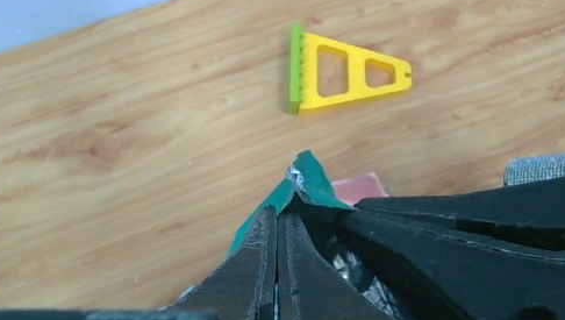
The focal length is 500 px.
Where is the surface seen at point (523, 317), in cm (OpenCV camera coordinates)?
(3.6, 2.4, 7.5)

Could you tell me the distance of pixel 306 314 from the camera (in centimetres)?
7.6

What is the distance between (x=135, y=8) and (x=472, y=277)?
0.570 metres

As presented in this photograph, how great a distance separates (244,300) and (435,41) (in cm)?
56.5

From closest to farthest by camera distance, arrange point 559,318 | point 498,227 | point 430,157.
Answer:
point 559,318
point 498,227
point 430,157

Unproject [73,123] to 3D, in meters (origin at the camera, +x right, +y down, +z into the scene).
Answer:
(-0.220, -0.038, 0.528)

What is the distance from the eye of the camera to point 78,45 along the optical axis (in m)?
0.561

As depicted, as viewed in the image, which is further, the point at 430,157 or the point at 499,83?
the point at 499,83

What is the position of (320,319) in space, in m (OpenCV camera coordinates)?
(0.006, 0.023, 0.073)

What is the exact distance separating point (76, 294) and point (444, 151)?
39.8 centimetres

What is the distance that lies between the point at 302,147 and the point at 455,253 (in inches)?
17.28

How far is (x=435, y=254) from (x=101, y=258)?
439 millimetres

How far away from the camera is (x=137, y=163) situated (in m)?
0.516

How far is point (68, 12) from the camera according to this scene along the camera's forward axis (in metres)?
0.544

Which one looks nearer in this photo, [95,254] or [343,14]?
[95,254]

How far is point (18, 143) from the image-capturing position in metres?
0.516

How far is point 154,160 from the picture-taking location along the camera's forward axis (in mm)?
519

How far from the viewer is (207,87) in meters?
0.551

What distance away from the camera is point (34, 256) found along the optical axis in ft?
1.565

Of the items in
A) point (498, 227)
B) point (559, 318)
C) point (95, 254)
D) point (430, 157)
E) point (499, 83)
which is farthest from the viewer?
point (499, 83)

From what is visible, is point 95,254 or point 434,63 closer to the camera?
point 95,254

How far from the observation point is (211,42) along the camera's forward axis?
572mm

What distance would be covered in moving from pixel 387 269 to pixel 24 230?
18.06 inches
